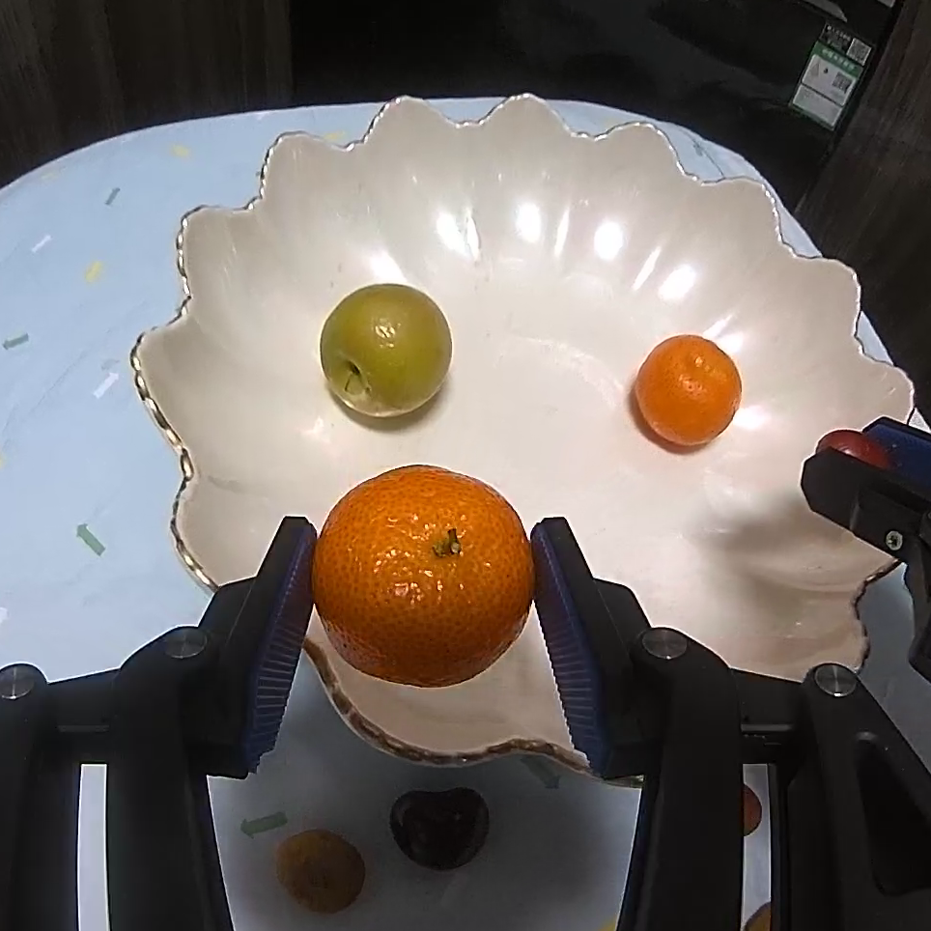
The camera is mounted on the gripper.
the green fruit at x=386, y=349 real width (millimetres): 47
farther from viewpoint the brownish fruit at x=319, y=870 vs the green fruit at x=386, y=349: green fruit
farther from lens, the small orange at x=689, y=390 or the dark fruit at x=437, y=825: small orange
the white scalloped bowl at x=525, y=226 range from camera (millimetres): 280
